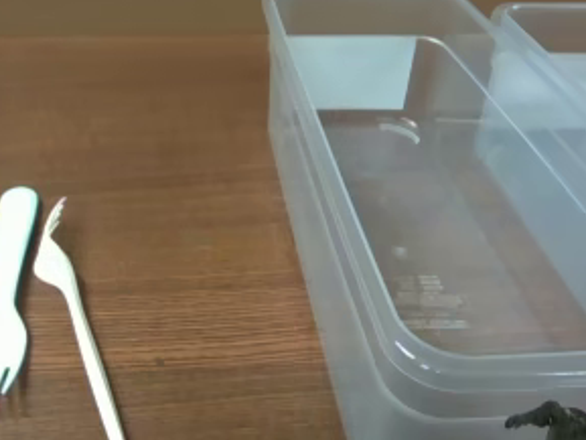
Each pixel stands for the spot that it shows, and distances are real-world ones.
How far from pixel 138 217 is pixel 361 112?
0.190 m

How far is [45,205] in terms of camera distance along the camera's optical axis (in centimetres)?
38.4

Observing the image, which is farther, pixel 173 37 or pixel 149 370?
pixel 173 37

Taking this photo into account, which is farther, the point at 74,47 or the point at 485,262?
the point at 74,47

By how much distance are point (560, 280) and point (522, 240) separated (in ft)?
0.113

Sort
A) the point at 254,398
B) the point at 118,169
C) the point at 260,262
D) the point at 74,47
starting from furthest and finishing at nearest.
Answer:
1. the point at 74,47
2. the point at 118,169
3. the point at 260,262
4. the point at 254,398

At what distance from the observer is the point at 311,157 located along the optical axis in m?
0.271

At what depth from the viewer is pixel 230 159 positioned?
0.440 metres

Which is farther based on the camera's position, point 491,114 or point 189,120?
point 189,120

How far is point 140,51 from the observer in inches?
21.97

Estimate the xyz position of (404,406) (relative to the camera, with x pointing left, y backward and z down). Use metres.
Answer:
(-0.034, -0.208, 0.057)

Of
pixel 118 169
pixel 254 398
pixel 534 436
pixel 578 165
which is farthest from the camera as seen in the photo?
pixel 118 169

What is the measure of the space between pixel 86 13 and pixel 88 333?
1.199 feet

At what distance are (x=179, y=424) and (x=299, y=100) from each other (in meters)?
0.153

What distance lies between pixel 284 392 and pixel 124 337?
0.265 ft

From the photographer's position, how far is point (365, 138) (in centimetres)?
47.1

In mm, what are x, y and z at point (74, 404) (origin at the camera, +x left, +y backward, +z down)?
(95, -279, 80)

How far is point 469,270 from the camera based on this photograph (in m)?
0.372

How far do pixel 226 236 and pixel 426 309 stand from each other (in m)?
0.117

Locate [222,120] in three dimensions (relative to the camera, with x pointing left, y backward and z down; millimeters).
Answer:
(53, -479, -73)

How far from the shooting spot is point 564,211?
0.355 m

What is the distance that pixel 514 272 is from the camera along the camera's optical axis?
1.228ft

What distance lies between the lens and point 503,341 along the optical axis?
13.14 inches
